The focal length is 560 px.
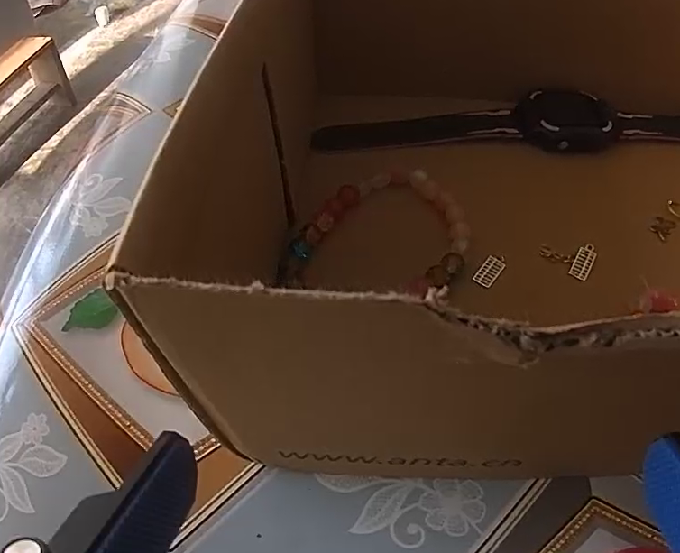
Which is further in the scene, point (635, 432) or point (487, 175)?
point (487, 175)

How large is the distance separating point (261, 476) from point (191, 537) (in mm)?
34

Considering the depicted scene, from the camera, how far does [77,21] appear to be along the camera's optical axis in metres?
1.473

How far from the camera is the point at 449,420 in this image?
0.132 metres

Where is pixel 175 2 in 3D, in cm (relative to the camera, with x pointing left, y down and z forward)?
(51.0, -80.7, 146.0)

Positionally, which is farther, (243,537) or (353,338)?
(243,537)

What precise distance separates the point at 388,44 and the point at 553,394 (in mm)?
226

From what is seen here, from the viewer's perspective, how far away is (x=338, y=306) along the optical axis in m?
0.093

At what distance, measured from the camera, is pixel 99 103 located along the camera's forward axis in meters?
1.167

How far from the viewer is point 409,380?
0.115m

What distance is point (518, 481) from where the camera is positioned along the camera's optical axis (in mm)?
178

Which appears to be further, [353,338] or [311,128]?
[311,128]

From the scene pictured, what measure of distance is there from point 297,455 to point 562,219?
16.2 cm

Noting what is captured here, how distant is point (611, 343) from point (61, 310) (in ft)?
0.740

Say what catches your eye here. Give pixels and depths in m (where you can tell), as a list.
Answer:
- table (324, 548): 0.171 m
- wooden stool (4, 106): 1.096 m
- black watch (549, 122): 0.266 m
- pink bead bracelet (414, 224)
- open cardboard box (378, 395): 0.124 m

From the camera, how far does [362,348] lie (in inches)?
4.13

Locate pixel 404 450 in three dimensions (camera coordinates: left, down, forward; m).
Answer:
(-0.018, 0.051, 0.155)

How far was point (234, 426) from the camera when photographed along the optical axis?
155mm
